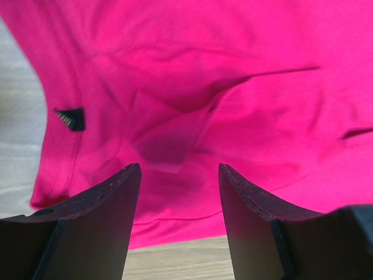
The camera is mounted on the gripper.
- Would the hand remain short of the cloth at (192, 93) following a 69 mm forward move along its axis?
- No
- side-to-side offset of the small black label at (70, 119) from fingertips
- 77 mm left
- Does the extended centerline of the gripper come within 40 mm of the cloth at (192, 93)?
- Yes
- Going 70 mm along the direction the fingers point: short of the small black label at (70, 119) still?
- No
